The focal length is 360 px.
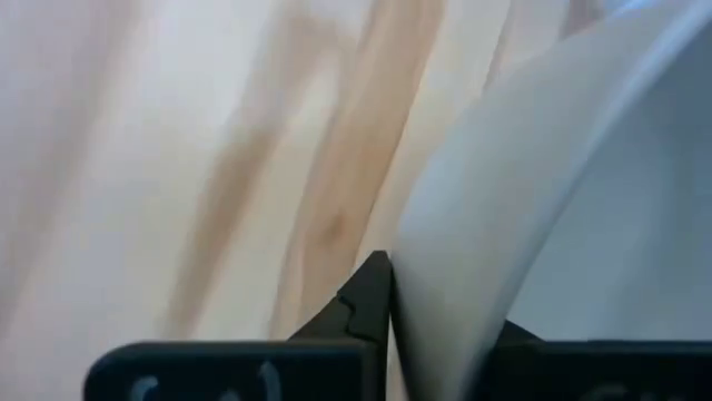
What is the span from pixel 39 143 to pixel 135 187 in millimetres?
35

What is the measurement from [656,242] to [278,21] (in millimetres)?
188

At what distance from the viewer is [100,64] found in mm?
141

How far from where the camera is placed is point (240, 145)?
0.166 meters

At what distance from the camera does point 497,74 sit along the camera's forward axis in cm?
22.5

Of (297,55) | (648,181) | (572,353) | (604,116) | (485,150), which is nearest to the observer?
(572,353)

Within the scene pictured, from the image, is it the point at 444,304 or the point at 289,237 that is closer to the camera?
the point at 444,304

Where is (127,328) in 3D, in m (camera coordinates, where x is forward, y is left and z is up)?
(0.156, 0.101, -0.054)

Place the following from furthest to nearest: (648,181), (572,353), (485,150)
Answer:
(648,181) → (485,150) → (572,353)

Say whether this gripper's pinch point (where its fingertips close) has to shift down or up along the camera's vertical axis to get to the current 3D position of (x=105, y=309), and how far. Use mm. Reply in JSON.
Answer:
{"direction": "down", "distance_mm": 26}

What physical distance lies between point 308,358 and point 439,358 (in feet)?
0.117

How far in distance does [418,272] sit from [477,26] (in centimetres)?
19.0

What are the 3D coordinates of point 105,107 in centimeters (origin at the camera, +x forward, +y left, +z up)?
(14.3, 10.2, 3.9)

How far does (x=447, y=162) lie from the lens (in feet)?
0.308

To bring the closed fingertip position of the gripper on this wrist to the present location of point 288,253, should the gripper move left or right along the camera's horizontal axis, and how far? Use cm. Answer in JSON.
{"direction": "left", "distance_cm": 4.6}

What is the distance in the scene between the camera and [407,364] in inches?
3.07

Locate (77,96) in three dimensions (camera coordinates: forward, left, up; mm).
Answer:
(139, 110, 42)

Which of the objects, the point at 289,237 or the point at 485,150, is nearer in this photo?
the point at 485,150

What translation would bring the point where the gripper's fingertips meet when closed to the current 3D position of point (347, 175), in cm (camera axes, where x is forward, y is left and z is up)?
(8.1, 1.6, 3.4)

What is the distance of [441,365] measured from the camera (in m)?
0.062

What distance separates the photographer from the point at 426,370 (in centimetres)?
6.9

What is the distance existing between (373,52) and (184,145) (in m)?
0.104

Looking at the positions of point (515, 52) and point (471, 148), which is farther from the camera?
point (515, 52)

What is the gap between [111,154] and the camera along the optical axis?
14.6 cm

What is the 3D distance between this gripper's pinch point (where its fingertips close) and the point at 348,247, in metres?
0.088

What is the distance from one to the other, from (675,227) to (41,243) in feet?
0.819

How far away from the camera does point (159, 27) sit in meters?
0.147
